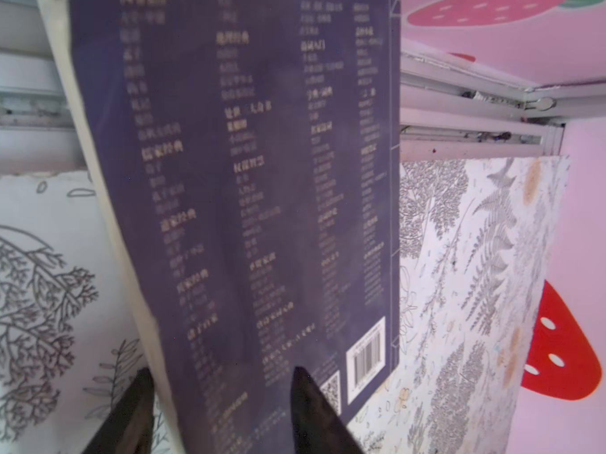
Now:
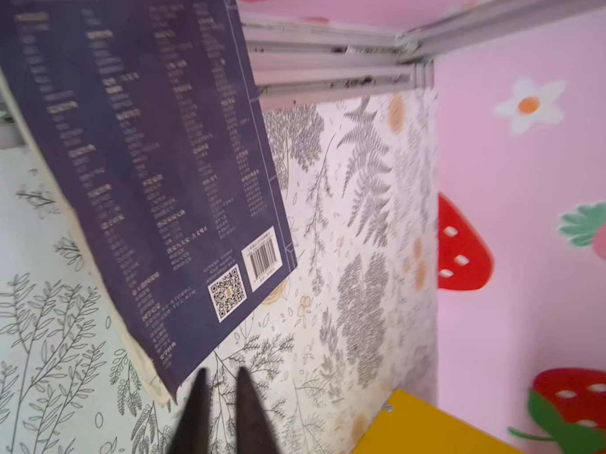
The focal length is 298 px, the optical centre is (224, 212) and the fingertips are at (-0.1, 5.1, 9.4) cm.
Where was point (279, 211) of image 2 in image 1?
[394, 297]
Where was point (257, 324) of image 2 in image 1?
[352, 418]
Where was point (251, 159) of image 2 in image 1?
[378, 228]
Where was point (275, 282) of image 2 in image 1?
[374, 386]
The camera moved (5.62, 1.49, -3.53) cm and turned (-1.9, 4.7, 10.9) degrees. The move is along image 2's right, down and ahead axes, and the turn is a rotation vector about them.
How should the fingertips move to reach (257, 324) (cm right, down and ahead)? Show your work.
Match in image 1: (352, 418)
Lens distortion: small
With the camera's turn undone = (352, 418) rotated by (1.9, -4.7, -10.9) degrees = (355, 373)
Shift in x = 355 - 257 = 98 px
Pixels from centre = 355 - 224 = 131 px
Depth = (focal length · move right - pixels from centre · move ahead) / shift = (298 · 5.62 - 131 · (-3.53)) / 98 = (1674.76 - (-462.43)) / 98 = 2137.19 / 98 = 21.8 cm
Right of the camera ≈ 2.4 cm
Down from the camera ≈ 7.6 cm
From the fingertips = (right, down, depth) - fingertips = (2.4, 7.6, 21.8) - (-0.1, 5.1, 9.4) = (2.5, 2.5, 12.4) cm
Would closing now pinch that exact spot? no
